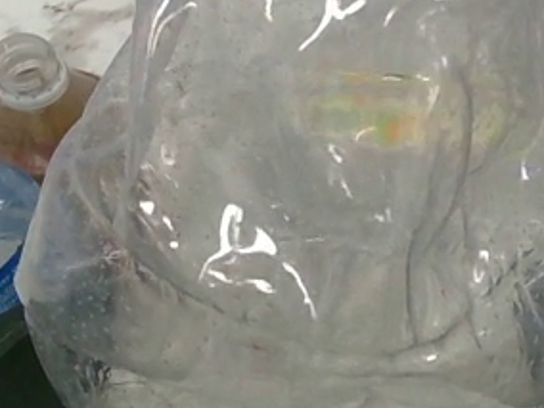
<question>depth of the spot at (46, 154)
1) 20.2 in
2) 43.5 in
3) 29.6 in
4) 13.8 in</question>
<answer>4</answer>
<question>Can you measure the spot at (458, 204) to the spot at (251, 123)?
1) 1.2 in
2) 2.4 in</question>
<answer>1</answer>
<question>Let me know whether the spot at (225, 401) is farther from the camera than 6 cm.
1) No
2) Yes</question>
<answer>2</answer>
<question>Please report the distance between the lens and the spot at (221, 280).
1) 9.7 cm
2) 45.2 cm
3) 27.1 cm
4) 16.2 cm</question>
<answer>1</answer>
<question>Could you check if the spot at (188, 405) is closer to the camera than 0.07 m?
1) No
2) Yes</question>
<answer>1</answer>
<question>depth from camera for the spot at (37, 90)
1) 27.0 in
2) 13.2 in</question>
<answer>2</answer>
